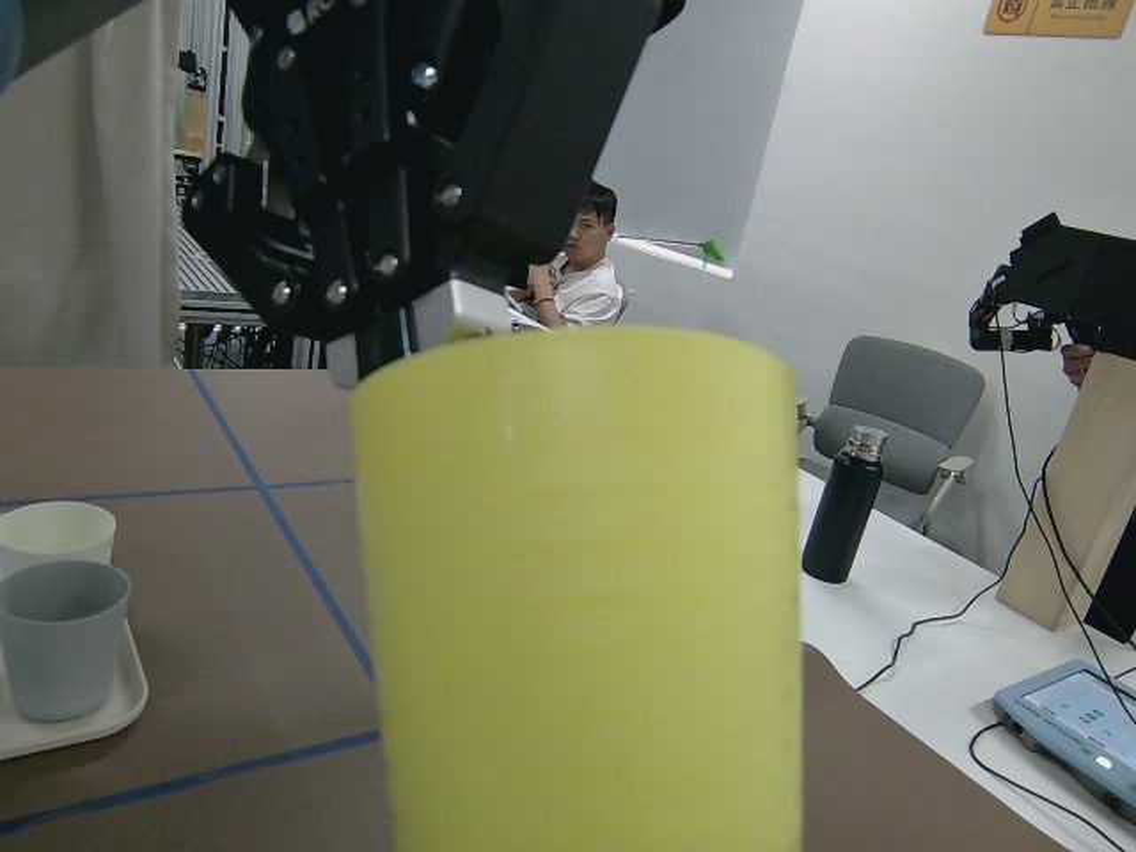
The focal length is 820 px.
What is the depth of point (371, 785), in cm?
53.6
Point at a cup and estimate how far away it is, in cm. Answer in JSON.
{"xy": [586, 586], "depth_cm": 12.6}
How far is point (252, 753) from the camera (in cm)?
54.1
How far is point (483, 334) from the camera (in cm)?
18.3
